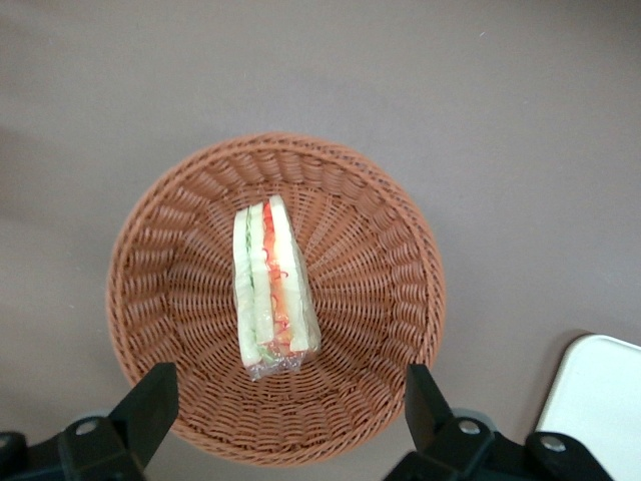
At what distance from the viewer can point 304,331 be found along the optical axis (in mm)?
271

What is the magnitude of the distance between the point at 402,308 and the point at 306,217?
12.5 cm

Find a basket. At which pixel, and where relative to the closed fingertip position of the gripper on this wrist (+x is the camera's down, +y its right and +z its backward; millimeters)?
(151,252), offset (-47, -143, -188)

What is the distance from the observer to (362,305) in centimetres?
37.9

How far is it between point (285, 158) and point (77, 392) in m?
0.32

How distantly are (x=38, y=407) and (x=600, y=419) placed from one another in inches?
22.89

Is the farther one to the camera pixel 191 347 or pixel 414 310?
pixel 191 347

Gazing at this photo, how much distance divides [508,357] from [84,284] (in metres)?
0.44

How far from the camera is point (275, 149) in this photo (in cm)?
32.8

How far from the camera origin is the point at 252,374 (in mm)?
269

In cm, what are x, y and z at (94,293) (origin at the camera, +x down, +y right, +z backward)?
(4.7, -22.9, -38.6)

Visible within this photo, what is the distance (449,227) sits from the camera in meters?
0.39

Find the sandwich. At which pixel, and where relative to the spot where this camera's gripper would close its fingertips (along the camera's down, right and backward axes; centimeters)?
(271, 291), offset (-1.9, -2.5, -12.0)

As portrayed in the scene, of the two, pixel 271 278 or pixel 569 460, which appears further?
pixel 271 278

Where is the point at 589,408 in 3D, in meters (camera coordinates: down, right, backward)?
(0.171, 0.280, -0.406)

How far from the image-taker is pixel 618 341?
0.40m

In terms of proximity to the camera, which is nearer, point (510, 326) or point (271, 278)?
point (271, 278)

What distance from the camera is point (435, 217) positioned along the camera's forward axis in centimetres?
39.0

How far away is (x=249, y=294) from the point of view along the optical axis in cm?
28.4
